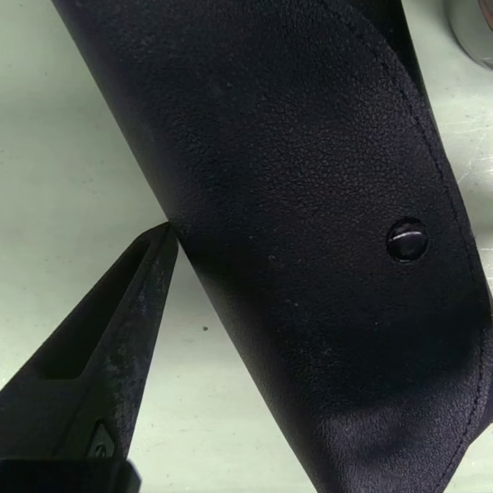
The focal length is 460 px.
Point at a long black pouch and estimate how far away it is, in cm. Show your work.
Position in the image: (310, 229)
Opposite edges: (195, 271), (440, 141)
Apparent size = sqrt((440 - 195)**2 + (271 - 141)**2) = 277 px
True size ~ 6.4 cm
Depth = focal length * true size / apparent size = 460 * 6.4 / 277 = 10.6 cm
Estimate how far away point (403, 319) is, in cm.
10.9
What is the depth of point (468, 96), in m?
0.125
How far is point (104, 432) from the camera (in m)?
0.076
